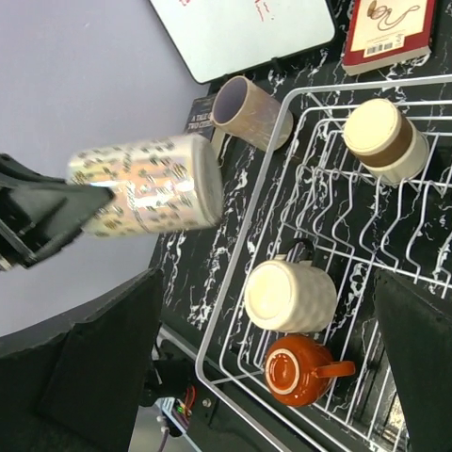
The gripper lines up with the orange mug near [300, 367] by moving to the right.
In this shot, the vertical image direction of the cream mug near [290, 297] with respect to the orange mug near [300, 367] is up.
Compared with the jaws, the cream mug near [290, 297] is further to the right in the image.
